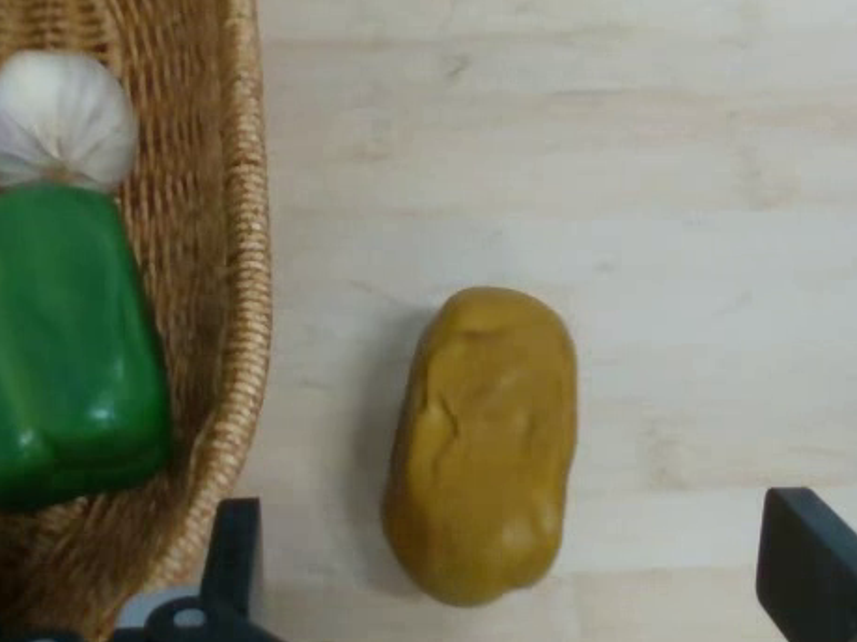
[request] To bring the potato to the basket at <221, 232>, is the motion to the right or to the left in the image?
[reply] left
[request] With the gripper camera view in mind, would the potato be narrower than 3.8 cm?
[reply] no
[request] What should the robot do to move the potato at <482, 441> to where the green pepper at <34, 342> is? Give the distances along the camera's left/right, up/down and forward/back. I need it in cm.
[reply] 11.8 cm left / 2.6 cm up / 1.8 cm back
